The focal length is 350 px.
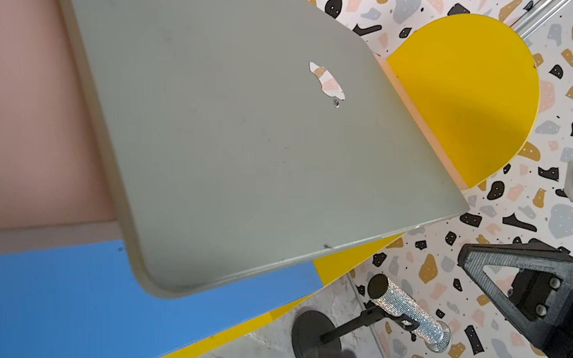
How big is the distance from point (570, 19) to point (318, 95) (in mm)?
654

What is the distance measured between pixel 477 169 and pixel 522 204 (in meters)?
0.34

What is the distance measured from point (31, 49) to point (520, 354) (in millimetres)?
816

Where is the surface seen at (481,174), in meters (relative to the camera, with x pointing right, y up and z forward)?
(0.226, 0.005, 0.382)

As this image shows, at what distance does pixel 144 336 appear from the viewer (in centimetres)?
36.0

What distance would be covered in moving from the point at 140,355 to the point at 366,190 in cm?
27.5

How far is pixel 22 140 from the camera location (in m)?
0.11

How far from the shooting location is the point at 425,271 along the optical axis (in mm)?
762

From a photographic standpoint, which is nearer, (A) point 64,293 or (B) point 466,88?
(A) point 64,293

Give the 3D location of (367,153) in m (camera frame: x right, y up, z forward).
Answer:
(0.054, 0.016, 0.224)

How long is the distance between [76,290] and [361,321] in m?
0.41

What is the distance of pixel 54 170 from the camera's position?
10.6 cm

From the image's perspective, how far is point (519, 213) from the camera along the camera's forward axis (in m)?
0.63

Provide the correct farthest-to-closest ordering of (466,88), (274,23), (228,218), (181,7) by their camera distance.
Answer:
(466,88) > (274,23) > (181,7) > (228,218)

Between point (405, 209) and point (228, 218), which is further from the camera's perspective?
point (405, 209)

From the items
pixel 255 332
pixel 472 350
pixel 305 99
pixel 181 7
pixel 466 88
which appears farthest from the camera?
pixel 472 350

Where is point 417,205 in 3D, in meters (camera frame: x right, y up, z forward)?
(0.090, -0.017, 0.232)

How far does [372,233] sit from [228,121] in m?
0.09

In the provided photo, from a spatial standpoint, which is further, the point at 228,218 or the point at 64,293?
the point at 64,293

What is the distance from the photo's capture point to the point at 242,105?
160 mm

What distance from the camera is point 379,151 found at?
0.24 metres

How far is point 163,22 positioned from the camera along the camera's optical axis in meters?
0.15

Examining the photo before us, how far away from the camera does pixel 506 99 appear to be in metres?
0.36
